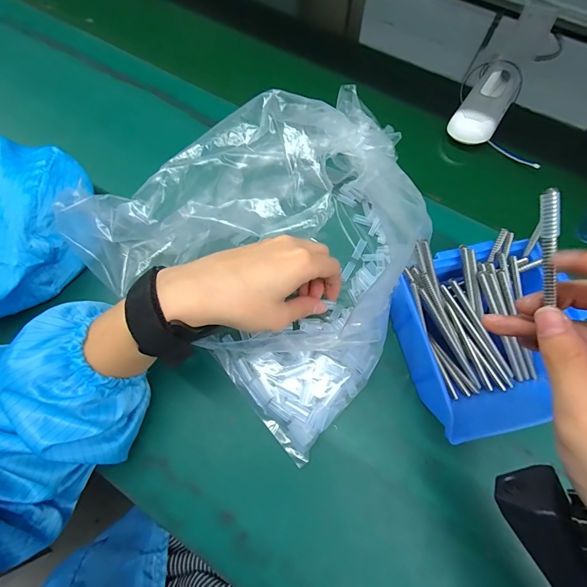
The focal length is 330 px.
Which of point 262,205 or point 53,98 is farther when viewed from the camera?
point 53,98

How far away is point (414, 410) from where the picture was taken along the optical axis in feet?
0.944

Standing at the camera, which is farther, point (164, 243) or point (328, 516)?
point (164, 243)

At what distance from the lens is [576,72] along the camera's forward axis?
1.223 metres

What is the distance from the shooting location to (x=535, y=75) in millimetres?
1279

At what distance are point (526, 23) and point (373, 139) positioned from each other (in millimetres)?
294

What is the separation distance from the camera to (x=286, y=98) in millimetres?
271

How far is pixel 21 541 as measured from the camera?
212 millimetres

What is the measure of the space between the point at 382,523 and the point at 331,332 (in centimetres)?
15.3

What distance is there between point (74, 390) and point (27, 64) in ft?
1.755

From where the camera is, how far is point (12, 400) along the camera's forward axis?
209 mm

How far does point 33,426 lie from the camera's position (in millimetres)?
209

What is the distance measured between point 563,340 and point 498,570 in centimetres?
20.5

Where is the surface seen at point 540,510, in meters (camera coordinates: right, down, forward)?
(0.122, 0.108, 0.164)

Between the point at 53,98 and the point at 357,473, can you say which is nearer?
the point at 357,473

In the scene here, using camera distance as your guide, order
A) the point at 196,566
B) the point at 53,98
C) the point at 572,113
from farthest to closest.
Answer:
the point at 572,113
the point at 53,98
the point at 196,566

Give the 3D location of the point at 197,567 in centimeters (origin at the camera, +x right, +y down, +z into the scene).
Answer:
(-10.5, 30.1, 36.4)

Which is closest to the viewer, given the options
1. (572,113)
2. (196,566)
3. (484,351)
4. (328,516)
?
(328,516)

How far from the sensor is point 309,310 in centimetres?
27.9

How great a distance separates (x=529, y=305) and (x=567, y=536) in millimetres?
113

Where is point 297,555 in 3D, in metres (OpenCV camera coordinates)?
(0.003, 0.196, 0.248)

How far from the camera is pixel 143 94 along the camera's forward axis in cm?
43.1

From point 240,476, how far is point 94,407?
0.121 meters
